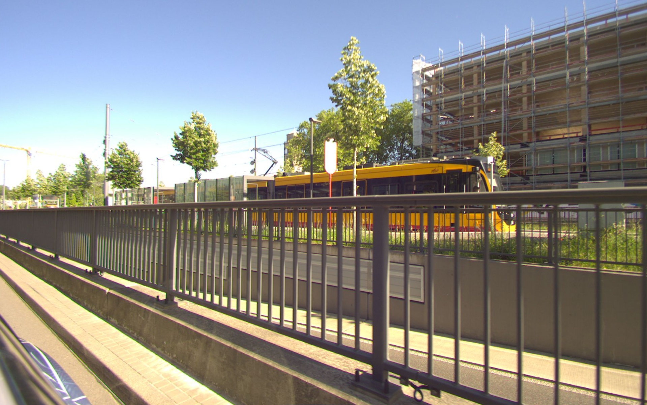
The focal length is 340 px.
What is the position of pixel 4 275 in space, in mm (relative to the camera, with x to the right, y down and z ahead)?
(-6531, 1502, 6984)

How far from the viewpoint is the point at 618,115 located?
37690 mm

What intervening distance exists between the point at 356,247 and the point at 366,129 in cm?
350

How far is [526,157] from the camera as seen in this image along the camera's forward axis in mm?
38464

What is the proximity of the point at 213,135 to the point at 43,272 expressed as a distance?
1215cm

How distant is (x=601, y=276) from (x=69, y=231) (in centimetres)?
890

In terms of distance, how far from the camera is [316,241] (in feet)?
31.9

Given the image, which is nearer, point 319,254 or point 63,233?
point 63,233

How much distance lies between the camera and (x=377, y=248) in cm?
874

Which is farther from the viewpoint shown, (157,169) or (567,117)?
(567,117)

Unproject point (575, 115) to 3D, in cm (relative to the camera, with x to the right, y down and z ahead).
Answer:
(2885, -935, 3770)

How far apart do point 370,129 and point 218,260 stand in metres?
7.27

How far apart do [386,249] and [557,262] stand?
11.6 feet

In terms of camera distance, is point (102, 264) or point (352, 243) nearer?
point (352, 243)

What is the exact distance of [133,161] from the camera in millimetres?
23528

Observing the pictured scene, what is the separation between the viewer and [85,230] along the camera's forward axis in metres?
5.19

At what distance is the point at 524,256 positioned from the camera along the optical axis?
628cm

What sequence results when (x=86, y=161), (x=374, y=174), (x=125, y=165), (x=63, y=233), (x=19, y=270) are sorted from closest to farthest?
(x=63, y=233) < (x=19, y=270) < (x=374, y=174) < (x=125, y=165) < (x=86, y=161)

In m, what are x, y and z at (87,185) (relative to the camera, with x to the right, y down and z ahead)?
(-20.53, -1.38, 29.90)

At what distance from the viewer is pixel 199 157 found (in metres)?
16.6

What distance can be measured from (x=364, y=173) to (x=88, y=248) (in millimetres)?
12677

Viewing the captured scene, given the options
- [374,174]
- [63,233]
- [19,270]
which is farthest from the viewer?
[374,174]

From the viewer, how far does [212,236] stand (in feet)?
46.0
